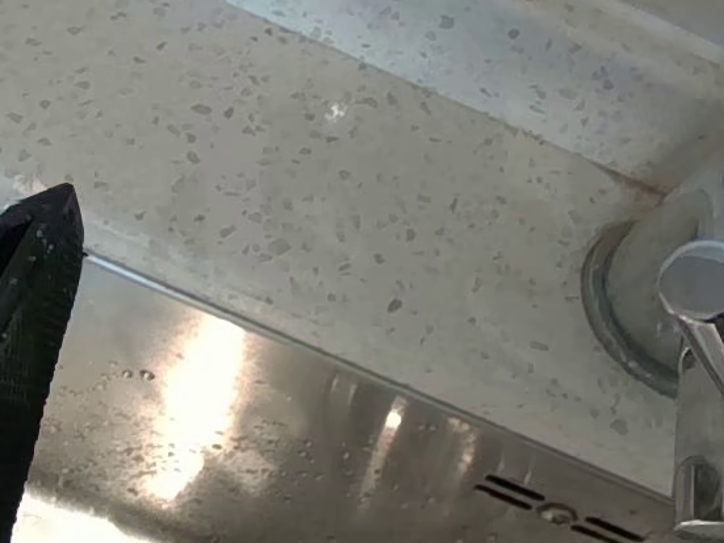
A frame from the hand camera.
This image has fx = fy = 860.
[INFO] the surface at (363, 376) z distance from camera: 21 centimetres
[INFO] the surface at (515, 121) distance from lens: 25 centimetres
[INFO] distance camera to the surface at (323, 19): 25 centimetres
[INFO] range to the surface at (126, 65): 23 centimetres
